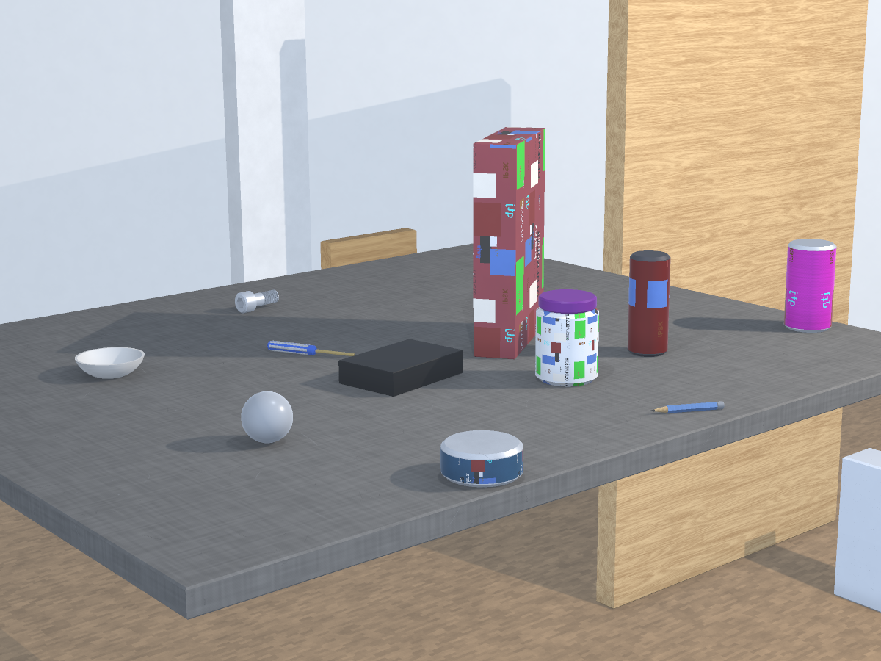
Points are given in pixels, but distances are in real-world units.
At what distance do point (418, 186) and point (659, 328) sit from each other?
333.0cm

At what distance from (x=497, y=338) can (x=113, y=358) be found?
50.0cm

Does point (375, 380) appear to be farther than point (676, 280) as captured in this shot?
No

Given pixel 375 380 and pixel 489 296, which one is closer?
pixel 375 380

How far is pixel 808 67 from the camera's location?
3438 mm

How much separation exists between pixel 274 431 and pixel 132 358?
15.39 inches

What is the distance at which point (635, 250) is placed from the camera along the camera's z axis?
125.13 inches

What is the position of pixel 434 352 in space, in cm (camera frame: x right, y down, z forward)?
(-0.8, 2.7, 190.5)

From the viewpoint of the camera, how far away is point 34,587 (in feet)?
11.455

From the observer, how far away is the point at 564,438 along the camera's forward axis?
5.474ft

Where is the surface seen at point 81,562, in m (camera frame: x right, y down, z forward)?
(-0.863, 0.559, 3.630)

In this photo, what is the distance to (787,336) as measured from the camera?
2.092 metres

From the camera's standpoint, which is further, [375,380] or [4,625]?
[4,625]

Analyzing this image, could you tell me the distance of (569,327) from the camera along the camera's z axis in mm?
1836

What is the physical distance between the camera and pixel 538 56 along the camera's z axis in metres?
5.104

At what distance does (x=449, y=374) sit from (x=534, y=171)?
0.321m

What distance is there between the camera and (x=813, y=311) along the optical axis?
2096 mm
